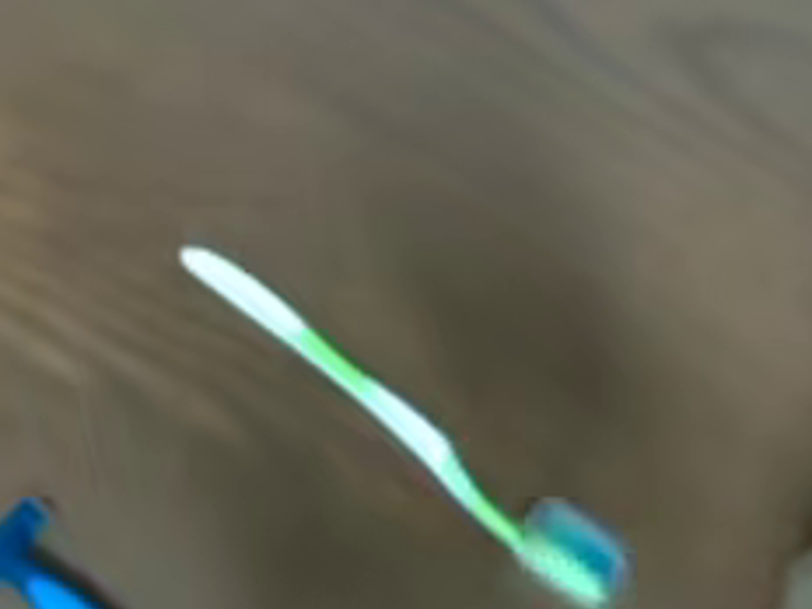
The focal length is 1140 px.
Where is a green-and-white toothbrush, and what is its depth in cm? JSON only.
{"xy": [558, 540], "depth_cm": 39.1}
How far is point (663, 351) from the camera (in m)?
0.432
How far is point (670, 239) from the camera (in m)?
0.451
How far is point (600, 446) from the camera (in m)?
0.413
